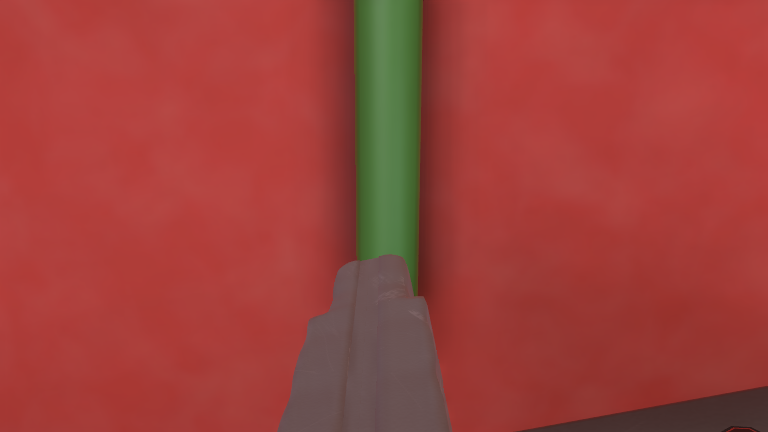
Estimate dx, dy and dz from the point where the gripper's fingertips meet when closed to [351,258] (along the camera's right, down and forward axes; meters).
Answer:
(-0.018, 0.002, 0.175)

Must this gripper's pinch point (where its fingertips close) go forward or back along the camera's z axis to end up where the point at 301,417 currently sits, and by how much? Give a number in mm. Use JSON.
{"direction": "back", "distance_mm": 81}

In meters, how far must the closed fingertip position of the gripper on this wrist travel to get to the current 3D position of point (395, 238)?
0.14

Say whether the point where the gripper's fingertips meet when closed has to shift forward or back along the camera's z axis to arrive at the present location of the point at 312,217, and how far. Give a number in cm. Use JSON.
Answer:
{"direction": "forward", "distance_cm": 16.8}

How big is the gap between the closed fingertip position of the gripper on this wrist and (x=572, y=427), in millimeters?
117

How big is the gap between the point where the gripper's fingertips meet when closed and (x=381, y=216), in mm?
134

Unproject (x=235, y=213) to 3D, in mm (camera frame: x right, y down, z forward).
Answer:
(-89, -2, 351)

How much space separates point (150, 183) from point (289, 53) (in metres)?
0.11

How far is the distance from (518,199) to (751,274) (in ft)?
0.51

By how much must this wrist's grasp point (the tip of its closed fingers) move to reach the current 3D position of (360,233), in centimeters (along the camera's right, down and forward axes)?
(-1.1, -1.5, 14.4)

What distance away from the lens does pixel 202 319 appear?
0.37 meters

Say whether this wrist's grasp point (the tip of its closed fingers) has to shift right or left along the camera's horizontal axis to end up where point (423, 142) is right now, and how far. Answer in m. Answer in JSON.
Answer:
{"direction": "right", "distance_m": 0.025}

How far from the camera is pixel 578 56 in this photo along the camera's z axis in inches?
12.91

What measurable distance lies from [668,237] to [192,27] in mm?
304

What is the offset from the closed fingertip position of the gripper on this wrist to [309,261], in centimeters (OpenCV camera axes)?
(-4.4, 0.4, 17.5)

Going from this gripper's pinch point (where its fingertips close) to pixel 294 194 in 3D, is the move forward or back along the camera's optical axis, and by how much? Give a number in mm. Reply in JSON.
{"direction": "forward", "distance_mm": 164}

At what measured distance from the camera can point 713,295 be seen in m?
0.36

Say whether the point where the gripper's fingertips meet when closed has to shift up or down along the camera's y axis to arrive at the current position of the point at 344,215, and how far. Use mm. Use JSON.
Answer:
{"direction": "up", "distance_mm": 25}

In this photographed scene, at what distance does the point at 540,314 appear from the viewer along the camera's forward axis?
1.208 ft

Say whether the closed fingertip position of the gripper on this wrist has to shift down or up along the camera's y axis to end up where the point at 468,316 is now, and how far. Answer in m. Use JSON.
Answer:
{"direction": "down", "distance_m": 0.039}
